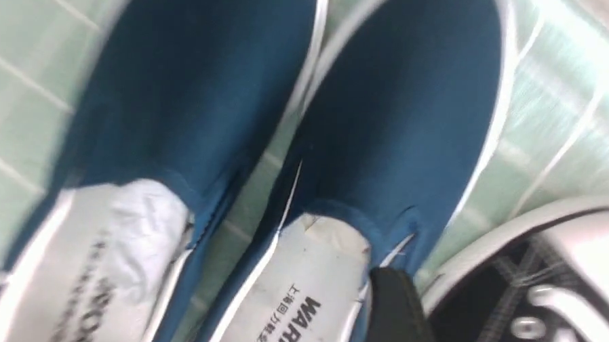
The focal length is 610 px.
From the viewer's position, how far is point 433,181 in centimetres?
27.3

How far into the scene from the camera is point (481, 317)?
28.9 centimetres

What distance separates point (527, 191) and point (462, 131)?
79 millimetres

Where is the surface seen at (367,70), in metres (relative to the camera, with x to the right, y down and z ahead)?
(0.028, -0.045, 0.273)

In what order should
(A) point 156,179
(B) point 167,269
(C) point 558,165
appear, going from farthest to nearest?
(C) point 558,165
(B) point 167,269
(A) point 156,179

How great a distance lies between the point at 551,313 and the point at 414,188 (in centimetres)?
8.8

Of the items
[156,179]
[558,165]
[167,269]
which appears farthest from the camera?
[558,165]

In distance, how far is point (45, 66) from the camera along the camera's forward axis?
31.3 centimetres

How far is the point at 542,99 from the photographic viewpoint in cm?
34.2

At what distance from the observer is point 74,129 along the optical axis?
25.3 cm

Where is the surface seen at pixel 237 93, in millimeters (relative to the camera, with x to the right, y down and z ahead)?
(-27, -31, 245)

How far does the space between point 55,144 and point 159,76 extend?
4.10 inches

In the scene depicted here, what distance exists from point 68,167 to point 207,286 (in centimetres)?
9.6

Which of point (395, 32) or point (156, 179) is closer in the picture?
point (156, 179)

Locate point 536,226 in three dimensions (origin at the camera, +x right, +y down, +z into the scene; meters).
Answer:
(0.113, 0.027, 0.306)

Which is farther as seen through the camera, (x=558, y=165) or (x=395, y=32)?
(x=558, y=165)

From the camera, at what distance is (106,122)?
0.238 metres

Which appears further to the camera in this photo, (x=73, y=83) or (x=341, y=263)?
(x=73, y=83)

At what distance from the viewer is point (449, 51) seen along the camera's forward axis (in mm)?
273

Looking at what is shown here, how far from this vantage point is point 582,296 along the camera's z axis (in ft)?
0.942

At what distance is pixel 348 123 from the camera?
266 millimetres

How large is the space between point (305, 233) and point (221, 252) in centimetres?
6.3
